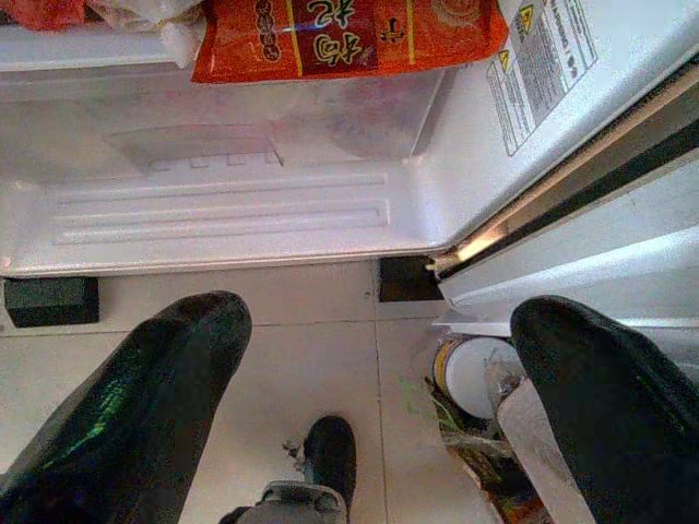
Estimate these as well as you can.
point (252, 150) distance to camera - 54.9 centimetres.
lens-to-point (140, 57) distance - 31.3 centimetres.
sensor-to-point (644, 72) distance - 15.9 centimetres.
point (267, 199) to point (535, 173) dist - 38.1 centimetres.
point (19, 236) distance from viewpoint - 57.4 centimetres.
